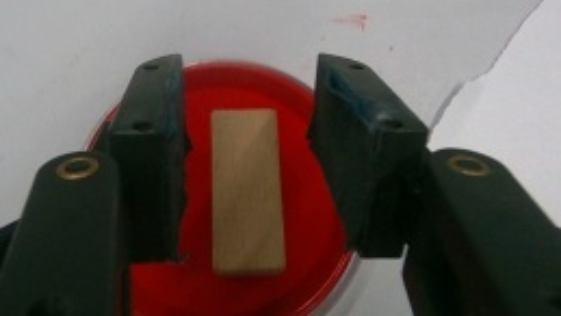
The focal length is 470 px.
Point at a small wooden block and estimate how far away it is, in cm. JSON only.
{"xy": [250, 191], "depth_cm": 9.9}
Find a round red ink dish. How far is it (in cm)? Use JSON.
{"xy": [243, 306], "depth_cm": 11.5}
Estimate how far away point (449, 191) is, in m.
0.066
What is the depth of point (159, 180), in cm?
7.7
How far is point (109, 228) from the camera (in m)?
0.061
